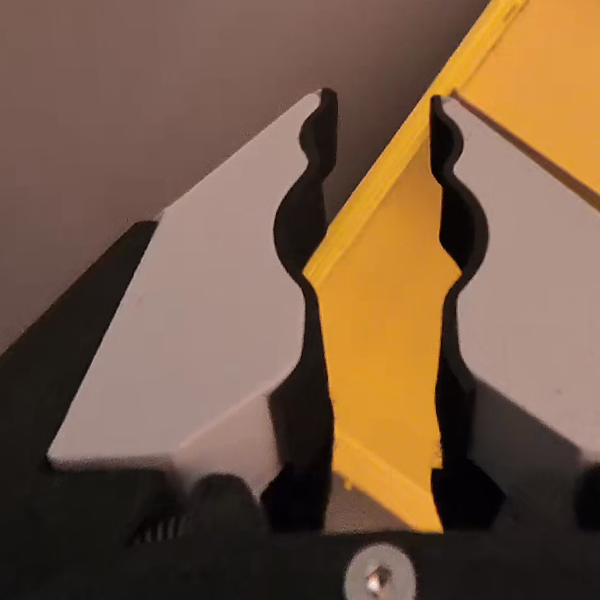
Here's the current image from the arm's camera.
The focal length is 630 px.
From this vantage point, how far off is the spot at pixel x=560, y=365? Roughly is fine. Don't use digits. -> seven centimetres
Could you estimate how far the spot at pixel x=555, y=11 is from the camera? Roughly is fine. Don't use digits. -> twenty-seven centimetres
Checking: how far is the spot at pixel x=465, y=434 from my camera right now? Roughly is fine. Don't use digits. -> eight centimetres
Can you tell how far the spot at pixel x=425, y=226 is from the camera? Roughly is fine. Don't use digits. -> thirty centimetres
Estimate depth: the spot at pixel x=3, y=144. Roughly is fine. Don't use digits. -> thirty-two centimetres
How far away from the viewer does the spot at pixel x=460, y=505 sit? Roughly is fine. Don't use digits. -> thirty-one centimetres
